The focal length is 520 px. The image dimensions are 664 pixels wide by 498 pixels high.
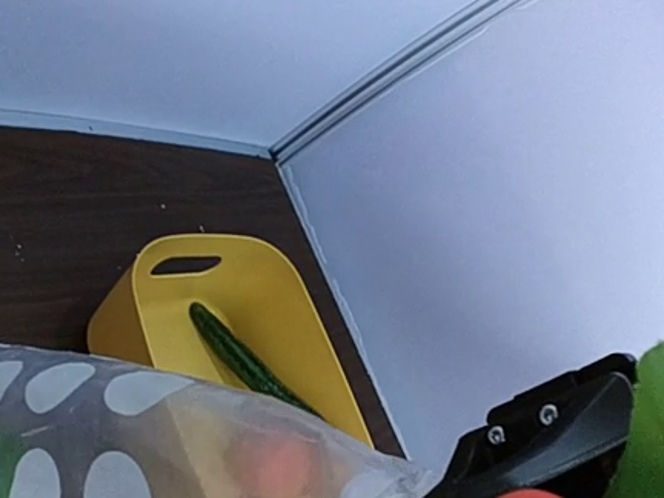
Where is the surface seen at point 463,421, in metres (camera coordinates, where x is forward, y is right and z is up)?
(0.728, 0.198, -0.257)

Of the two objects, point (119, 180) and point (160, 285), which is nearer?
point (160, 285)

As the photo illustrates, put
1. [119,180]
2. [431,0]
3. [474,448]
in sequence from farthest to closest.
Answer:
[431,0] → [119,180] → [474,448]

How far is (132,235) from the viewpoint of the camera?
53.2 centimetres

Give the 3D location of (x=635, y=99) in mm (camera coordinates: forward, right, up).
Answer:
(599, 405, 213)

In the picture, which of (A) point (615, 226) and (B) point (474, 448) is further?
(A) point (615, 226)

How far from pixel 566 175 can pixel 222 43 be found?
0.475 metres

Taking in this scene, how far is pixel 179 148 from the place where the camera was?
2.174 feet

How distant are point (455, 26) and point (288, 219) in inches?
15.26

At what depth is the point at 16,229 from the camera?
0.418m

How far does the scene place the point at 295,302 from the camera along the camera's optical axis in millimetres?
524

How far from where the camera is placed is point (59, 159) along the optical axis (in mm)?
495

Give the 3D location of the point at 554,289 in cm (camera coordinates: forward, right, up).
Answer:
(66.3, 30.4, -5.1)

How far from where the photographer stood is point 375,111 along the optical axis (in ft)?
2.635

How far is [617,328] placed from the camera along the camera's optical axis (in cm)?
61.6

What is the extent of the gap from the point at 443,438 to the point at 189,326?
17.32 inches

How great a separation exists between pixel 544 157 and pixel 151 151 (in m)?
0.520

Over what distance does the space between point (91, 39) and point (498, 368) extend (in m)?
0.664

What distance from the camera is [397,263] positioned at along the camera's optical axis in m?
0.785

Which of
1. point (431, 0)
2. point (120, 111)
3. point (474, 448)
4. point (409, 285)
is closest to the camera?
point (474, 448)

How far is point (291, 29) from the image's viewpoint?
60.4cm

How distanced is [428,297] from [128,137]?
476mm

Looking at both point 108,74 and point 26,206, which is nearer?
point 26,206
